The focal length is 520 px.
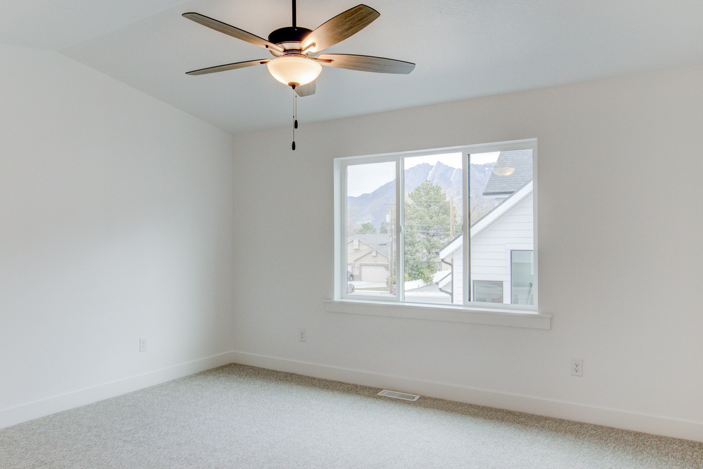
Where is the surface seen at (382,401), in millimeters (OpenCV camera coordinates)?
(224, 1238, 3854)

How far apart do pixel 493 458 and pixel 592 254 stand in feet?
4.78

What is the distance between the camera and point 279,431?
325cm

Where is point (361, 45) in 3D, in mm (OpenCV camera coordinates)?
(56, -1139, 3170)

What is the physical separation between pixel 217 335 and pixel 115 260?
132 centimetres

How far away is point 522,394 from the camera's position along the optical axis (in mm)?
3656

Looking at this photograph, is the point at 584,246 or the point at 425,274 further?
the point at 425,274

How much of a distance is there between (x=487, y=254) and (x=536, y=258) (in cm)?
38

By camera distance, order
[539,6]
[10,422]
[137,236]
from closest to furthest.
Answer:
[539,6]
[10,422]
[137,236]

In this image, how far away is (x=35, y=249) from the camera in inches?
136

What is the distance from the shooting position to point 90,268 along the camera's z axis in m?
3.81

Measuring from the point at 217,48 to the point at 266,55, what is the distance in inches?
12.9

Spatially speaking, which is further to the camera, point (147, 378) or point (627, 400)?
point (147, 378)

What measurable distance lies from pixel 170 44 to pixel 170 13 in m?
0.40

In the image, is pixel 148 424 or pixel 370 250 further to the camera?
pixel 370 250

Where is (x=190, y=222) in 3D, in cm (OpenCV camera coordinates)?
(-146, -11, 462)

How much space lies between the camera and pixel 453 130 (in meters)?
3.97

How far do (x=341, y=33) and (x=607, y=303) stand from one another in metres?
2.43

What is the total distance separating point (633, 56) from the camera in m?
3.10

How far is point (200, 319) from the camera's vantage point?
15.5 feet

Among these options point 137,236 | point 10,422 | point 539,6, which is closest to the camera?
point 539,6

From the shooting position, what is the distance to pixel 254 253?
495 centimetres

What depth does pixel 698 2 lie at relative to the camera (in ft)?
8.40
